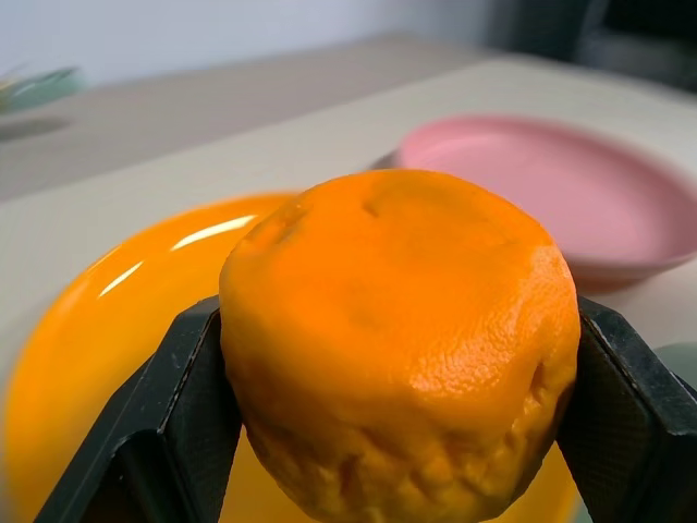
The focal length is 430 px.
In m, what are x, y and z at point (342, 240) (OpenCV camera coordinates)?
(-0.001, -0.004, 0.073)

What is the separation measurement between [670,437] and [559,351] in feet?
0.056

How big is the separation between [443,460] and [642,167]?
1.075ft

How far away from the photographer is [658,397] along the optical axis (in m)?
0.060

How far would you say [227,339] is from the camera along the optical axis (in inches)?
2.72

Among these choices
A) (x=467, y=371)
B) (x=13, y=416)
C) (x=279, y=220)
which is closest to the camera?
(x=467, y=371)

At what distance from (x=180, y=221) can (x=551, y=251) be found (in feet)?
0.605

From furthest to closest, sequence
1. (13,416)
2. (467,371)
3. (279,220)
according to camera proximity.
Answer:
(13,416) → (279,220) → (467,371)

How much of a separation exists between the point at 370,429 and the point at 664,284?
0.242m

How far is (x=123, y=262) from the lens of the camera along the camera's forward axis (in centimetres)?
19.1

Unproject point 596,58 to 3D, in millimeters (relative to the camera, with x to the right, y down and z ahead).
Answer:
(497, -413, 851)

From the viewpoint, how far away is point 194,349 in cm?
6.8

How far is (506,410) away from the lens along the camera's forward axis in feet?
0.199

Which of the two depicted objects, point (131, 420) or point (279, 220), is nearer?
point (131, 420)

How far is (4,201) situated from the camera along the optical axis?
0.891 ft

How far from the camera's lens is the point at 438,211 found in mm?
77

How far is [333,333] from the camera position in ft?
0.198

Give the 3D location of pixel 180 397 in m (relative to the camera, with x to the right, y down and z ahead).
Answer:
(-0.024, 0.019, 0.061)

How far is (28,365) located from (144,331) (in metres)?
0.041

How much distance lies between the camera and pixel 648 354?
0.066m
